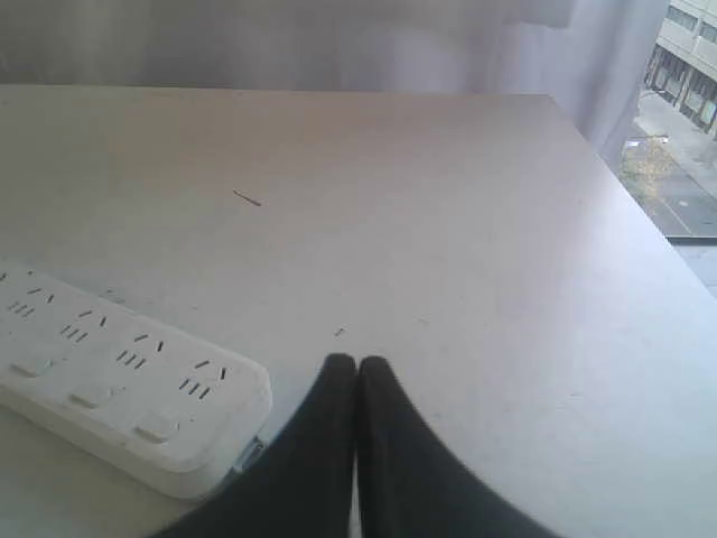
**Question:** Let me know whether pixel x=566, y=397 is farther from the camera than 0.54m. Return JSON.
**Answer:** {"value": false}

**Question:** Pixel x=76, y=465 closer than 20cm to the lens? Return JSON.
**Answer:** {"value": false}

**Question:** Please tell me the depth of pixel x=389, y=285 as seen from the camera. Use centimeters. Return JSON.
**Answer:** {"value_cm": 36.4}

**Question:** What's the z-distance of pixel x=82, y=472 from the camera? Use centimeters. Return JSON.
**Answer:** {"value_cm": 25.3}

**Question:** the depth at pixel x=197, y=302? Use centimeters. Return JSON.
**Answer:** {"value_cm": 34.8}

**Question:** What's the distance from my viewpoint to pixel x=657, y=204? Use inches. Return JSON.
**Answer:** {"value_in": 83.7}

